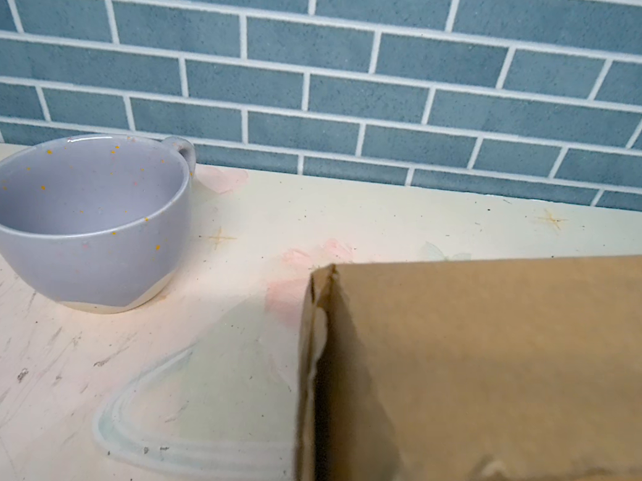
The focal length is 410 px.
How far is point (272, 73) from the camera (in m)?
0.416
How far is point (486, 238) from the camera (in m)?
0.388
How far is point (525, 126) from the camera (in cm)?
44.1
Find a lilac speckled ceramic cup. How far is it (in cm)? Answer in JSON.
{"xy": [83, 209], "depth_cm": 32.4}
